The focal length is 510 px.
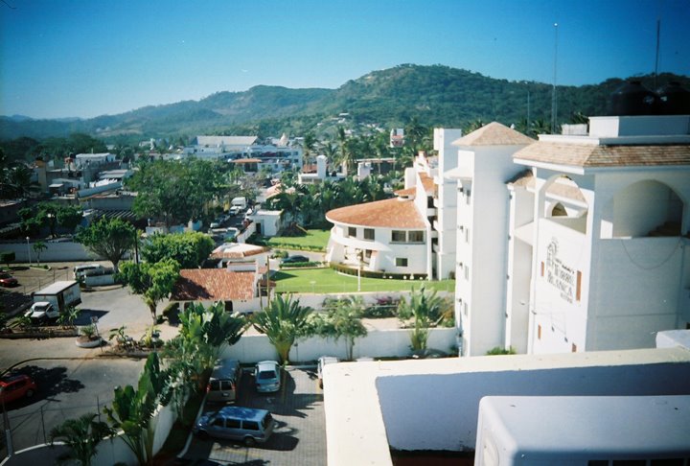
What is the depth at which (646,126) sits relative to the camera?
17.8 metres

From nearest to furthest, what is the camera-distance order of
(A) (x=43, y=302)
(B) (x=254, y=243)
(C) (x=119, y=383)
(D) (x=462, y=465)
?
(D) (x=462, y=465) → (C) (x=119, y=383) → (A) (x=43, y=302) → (B) (x=254, y=243)

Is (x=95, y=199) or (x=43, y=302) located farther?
(x=95, y=199)

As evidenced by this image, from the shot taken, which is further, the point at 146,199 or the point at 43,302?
the point at 146,199

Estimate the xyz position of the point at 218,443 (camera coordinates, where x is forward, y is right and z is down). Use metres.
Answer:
(20.91, -5.17, 8.57)

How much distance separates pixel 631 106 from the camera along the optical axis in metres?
18.5

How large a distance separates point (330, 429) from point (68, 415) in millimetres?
22124

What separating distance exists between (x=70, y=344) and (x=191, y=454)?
1516cm

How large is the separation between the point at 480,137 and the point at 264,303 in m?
18.5

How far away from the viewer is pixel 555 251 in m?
19.9

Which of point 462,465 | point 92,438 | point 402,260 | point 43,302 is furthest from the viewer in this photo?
point 402,260

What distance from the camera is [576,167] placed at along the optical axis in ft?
54.3

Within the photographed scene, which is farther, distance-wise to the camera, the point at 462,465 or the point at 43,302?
the point at 43,302

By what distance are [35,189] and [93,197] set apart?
10.5 m

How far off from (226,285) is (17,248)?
100ft

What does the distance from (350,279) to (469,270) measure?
55.5 ft

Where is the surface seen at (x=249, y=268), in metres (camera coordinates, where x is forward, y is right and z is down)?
(39.81, -7.40, 2.79)

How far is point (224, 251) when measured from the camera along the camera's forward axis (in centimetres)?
4572

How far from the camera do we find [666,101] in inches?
731

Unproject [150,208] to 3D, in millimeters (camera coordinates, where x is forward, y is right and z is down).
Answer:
(61750, -23354, -2941)

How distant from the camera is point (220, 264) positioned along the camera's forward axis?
46500 mm

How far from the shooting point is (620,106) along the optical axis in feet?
61.3

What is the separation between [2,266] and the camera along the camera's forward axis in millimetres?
49062
